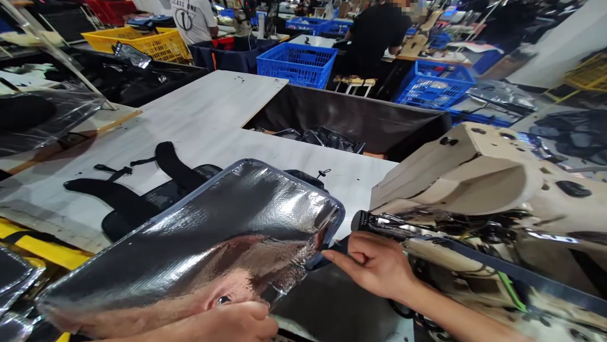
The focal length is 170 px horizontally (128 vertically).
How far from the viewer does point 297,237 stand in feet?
0.906

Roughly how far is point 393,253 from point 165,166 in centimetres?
70.3

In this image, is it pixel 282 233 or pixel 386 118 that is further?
pixel 386 118

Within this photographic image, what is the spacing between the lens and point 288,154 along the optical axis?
0.680 meters

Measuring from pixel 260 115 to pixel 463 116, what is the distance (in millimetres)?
2096

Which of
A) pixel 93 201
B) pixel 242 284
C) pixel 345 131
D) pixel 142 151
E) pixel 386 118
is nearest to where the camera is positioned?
pixel 242 284

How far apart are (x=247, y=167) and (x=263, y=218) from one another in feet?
0.463

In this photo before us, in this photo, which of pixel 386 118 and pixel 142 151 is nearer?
pixel 142 151

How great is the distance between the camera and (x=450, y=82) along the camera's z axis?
1.793 meters

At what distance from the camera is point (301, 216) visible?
0.960 ft

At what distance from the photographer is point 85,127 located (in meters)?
0.612

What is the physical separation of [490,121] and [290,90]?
2074 millimetres

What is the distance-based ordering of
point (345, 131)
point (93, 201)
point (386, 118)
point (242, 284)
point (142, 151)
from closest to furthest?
point (242, 284) < point (93, 201) < point (142, 151) < point (386, 118) < point (345, 131)

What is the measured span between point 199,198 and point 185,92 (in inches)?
46.91

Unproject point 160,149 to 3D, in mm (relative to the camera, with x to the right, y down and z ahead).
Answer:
(-556, -114, 599)

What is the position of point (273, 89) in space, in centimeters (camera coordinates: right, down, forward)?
(-21.0, -73.1, 117.3)

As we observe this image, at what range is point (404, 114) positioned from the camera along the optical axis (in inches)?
53.33

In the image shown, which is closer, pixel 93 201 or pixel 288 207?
pixel 288 207

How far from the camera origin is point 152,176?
1.650 ft

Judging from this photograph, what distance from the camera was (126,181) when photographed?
0.478m

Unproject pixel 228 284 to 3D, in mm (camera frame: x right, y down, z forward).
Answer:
(-111, 222, 230)

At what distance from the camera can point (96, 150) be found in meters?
0.542

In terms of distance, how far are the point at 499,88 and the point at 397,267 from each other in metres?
2.848
